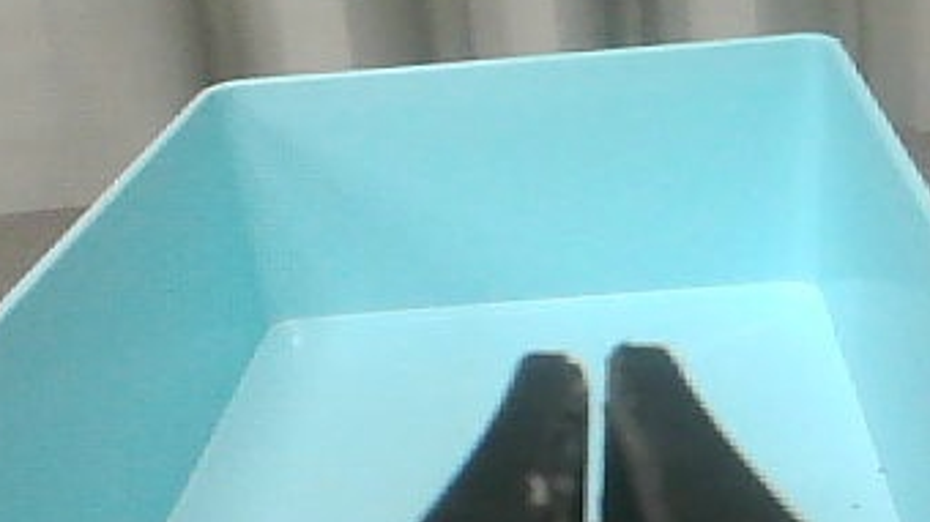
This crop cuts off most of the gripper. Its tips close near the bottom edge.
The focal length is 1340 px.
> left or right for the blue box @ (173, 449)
That's left.
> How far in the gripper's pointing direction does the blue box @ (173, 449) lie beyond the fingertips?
Roughly 26.5 cm.
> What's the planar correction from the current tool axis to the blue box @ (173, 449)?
Move the gripper 12.4 cm left and 17.0 cm down.
